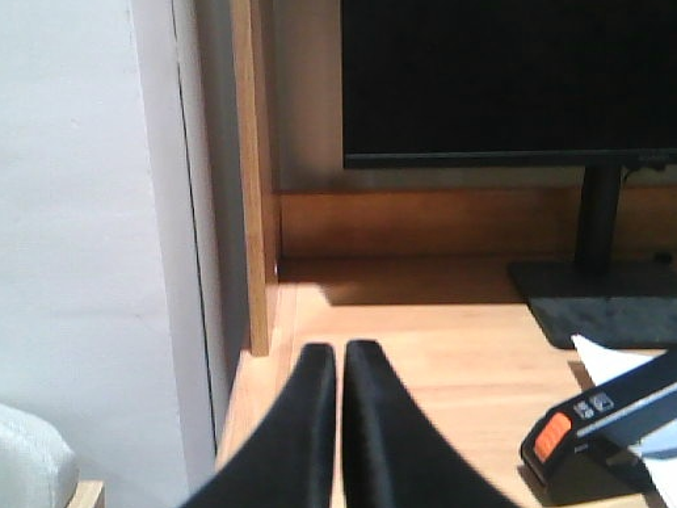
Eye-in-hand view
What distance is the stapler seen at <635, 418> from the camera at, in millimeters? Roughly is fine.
404 mm

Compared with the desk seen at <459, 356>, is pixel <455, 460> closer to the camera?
Yep

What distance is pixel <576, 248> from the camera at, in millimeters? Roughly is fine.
711 mm

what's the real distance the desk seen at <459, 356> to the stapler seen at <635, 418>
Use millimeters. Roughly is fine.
173 mm

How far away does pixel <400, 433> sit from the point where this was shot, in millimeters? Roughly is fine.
85 mm

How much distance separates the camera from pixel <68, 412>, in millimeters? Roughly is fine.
588 mm

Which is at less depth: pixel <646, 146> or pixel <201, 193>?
Pixel <646, 146>

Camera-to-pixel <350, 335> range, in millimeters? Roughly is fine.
603 mm

